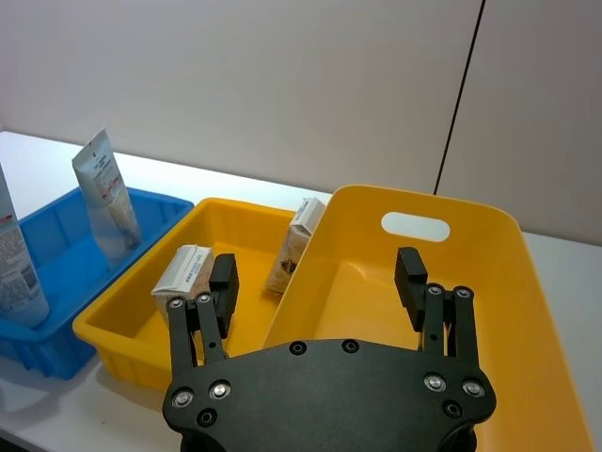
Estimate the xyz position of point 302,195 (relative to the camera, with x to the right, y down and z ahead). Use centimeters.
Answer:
(0.0, -5.0, 62.5)

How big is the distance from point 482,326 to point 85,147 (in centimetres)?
45.5

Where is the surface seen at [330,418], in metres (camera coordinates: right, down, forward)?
(0.008, 0.052, 0.099)

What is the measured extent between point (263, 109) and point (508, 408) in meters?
0.511

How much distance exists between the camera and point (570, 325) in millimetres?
414

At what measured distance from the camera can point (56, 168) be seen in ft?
2.281

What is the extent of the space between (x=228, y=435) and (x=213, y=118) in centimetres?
60.7

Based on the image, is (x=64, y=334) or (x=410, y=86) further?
(x=410, y=86)

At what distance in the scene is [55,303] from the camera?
42.3cm

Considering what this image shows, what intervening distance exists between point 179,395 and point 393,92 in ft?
1.688

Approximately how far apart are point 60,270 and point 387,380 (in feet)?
1.602

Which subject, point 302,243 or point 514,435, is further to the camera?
point 302,243

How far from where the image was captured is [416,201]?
42.0 centimetres

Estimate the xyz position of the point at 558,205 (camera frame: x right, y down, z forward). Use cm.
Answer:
(39.2, -2.9, 56.1)

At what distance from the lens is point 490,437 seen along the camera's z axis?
30.3 cm

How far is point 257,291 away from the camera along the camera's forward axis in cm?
44.9

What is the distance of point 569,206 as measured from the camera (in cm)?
55.6

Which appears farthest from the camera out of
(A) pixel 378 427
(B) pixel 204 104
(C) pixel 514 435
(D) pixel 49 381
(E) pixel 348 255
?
(B) pixel 204 104

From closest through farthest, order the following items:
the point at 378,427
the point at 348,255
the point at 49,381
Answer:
the point at 378,427 < the point at 49,381 < the point at 348,255

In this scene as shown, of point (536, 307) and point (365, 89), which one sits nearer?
point (536, 307)

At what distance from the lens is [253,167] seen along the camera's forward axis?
2.204ft

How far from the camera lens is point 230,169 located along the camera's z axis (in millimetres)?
687

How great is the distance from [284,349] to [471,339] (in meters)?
0.072
